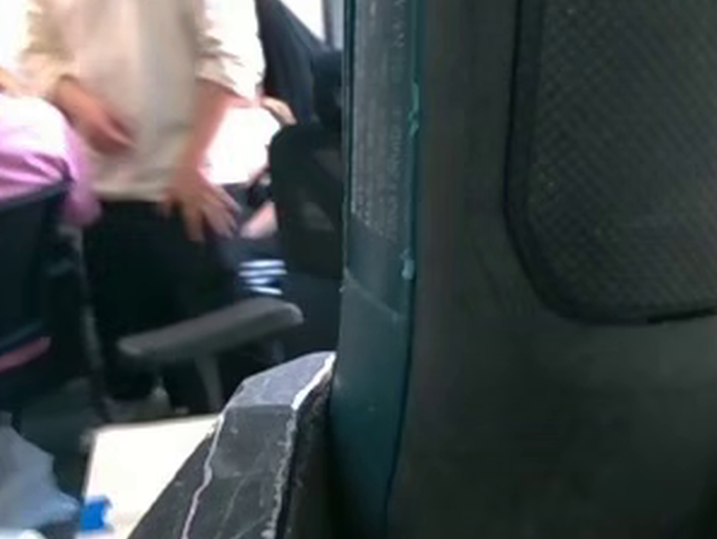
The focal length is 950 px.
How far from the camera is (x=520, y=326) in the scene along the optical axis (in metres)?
0.065

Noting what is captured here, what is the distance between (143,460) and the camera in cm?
65.6

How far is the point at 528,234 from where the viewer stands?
6.3 cm

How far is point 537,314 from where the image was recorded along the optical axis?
0.064 meters

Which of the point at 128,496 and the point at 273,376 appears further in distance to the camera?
the point at 128,496

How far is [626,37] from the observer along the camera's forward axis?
59 mm

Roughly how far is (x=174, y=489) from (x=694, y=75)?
47mm

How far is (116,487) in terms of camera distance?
62.4cm

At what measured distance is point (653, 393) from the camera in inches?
2.60

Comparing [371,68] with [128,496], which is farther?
[128,496]

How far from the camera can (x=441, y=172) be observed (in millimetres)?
64

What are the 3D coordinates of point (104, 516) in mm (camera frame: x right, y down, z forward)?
(-151, 149, 587)

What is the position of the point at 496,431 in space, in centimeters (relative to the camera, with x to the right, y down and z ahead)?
(1.0, 1.2, 6.8)

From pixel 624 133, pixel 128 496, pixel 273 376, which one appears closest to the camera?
pixel 624 133

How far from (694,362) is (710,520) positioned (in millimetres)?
16

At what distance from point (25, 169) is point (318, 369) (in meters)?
1.577

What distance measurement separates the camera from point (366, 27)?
67 mm

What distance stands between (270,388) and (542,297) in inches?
1.26

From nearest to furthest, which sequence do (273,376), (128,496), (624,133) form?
(624,133)
(273,376)
(128,496)

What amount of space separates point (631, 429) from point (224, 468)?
31 mm

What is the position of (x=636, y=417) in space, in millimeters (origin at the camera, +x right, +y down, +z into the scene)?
(20, 11, 67)
